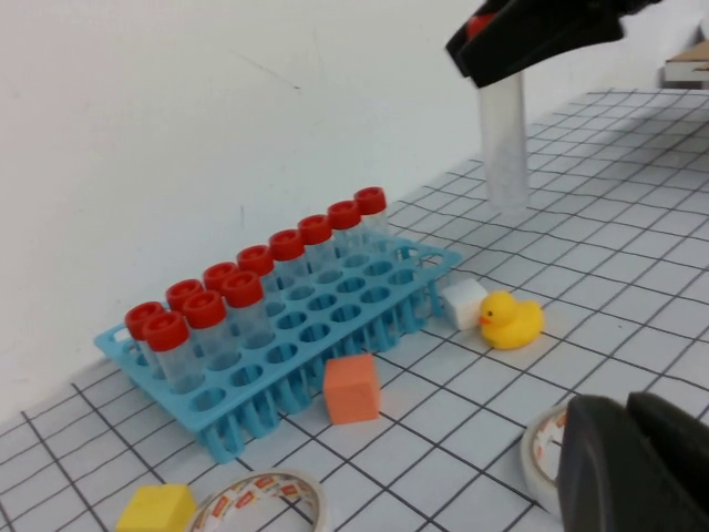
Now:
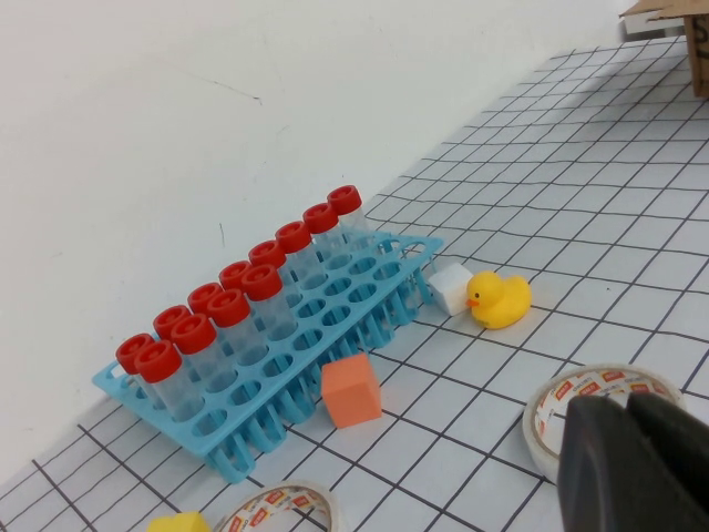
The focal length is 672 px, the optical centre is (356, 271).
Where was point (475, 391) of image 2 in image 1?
[476, 408]
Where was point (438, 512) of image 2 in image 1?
[425, 520]
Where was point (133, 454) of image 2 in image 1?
[125, 420]
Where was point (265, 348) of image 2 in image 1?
[271, 335]
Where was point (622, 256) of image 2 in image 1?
[637, 297]
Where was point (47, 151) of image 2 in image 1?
[84, 108]
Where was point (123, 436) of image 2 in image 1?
[117, 400]
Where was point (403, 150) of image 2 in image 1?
[430, 161]
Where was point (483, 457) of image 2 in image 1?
[477, 473]
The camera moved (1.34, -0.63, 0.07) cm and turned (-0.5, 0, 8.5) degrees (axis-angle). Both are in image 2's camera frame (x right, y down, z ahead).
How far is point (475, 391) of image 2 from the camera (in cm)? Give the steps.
Match in image 1: (476, 408)
Lens distortion: small
Corrected for the turn = (476, 408) rotated by (0.5, 0, -8.5) degrees = (494, 383)
Parallax in x = 494 − 475 = 19 px
Pixels from centre = 494 − 356 = 138 px
Depth = (focal length × move right − pixels from centre × move ahead) ÷ parallax = (672 × 1.34 − 138 × 0.07) ÷ 19 = (900.48 − 9.66) ÷ 19 = 890.82 ÷ 19 = 46.9 cm
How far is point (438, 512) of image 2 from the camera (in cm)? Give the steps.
Match in image 1: (425, 520)
Lens distortion: small
Corrected for the turn = (425, 520) rotated by (0.5, 0, -8.5) degrees = (460, 500)
Parallax in x = 460 − 438 = 22 px
Pixels from centre = 460 − 356 = 104 px
Depth = (focal length × move right − pixels from centre × move ahead) ÷ parallax = (672 × 1.34 − 104 × 0.07) ÷ 22 = (900.48 − 7.28) ÷ 22 = 893.2 ÷ 22 = 40.6 cm
